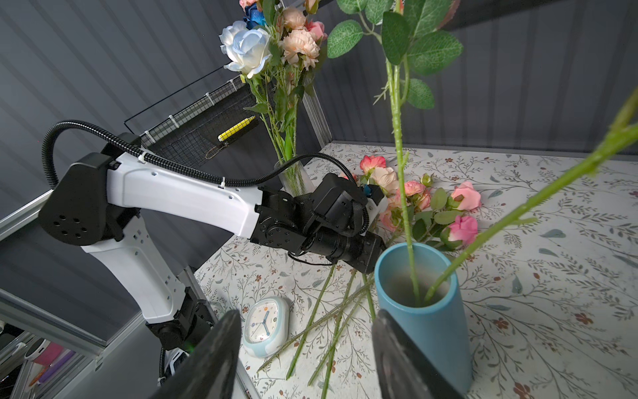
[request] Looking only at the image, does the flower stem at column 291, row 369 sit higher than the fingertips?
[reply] No.
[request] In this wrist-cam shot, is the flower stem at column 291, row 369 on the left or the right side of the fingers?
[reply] Left.
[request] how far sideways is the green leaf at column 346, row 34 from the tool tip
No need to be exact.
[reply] Right: 4 cm.
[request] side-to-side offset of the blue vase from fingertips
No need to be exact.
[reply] Right: 11 cm.
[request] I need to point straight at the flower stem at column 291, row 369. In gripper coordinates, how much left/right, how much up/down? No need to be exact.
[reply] Left: 3 cm / down: 35 cm.
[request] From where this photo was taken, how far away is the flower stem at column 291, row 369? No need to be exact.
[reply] 39 cm.
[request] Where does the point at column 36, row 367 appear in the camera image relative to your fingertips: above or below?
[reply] Below.
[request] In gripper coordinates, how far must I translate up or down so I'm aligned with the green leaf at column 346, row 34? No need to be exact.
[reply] Up: 12 cm.
